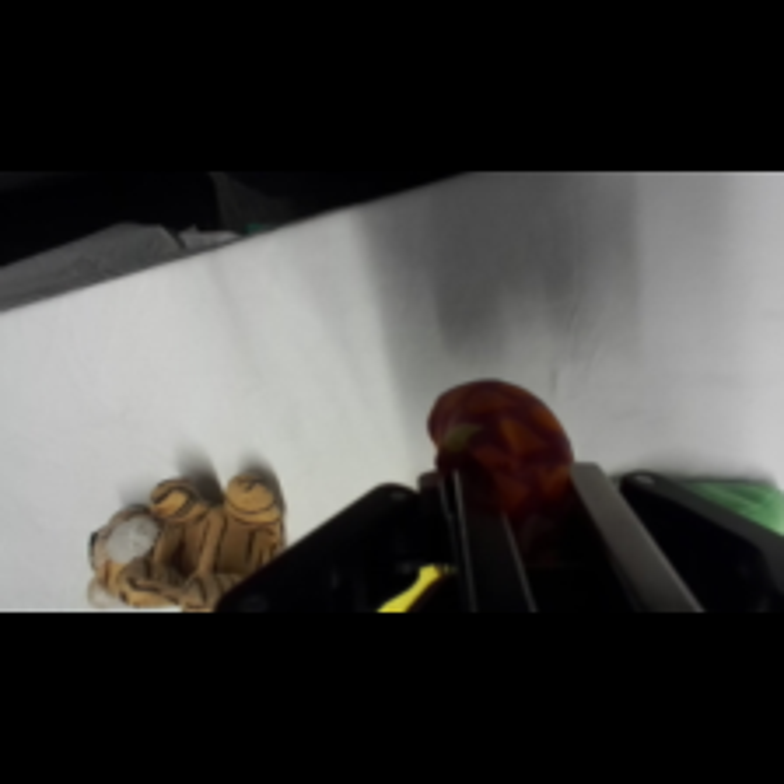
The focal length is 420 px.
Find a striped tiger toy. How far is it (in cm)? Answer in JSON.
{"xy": [187, 551], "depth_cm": 27.2}
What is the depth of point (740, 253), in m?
0.20
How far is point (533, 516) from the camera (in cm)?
10.6
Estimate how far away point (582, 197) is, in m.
0.21
